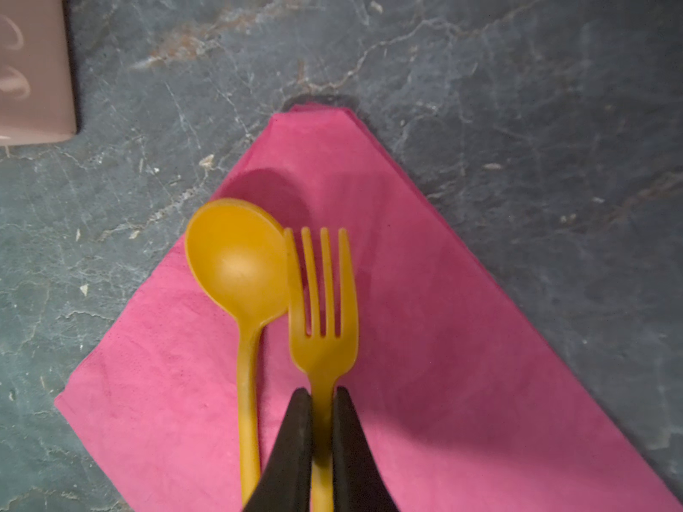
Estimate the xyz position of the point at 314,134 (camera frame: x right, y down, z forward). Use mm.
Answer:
(-8, -35, 86)

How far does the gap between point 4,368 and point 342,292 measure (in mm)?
210

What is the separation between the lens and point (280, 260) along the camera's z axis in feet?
0.304

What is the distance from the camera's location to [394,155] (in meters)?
0.091

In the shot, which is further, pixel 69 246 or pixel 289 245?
pixel 69 246

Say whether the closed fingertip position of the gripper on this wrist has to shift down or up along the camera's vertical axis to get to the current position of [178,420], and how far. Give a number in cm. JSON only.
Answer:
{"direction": "down", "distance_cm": 2.1}

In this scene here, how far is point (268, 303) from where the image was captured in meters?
0.100

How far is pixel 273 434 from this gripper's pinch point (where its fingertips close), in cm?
3.4

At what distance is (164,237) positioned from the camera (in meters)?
0.115

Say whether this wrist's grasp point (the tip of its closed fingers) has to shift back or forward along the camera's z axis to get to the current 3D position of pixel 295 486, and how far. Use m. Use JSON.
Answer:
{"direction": "back", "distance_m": 0.035}

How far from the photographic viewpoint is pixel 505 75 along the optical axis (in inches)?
3.22

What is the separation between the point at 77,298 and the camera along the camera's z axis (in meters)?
0.131

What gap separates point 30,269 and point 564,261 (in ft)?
0.746

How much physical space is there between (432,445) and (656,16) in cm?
12.8

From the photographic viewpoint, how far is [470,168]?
0.088 m

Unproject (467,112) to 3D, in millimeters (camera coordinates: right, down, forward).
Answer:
(36, -40, 85)

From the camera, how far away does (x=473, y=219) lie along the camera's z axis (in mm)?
90

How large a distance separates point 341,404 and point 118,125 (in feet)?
0.428

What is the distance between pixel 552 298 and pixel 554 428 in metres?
0.037

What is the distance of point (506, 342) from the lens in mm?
92

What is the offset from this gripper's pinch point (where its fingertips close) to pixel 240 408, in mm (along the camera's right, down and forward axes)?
(-31, 7, 14)

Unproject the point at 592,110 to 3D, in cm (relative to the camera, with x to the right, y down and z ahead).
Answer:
(6.6, -3.6, 8.0)

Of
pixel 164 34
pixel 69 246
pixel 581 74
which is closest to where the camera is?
pixel 581 74

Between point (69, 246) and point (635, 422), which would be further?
point (69, 246)

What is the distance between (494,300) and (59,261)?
0.187m

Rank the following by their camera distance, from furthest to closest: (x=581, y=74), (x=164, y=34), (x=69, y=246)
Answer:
(x=69, y=246)
(x=164, y=34)
(x=581, y=74)

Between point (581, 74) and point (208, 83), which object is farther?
point (208, 83)
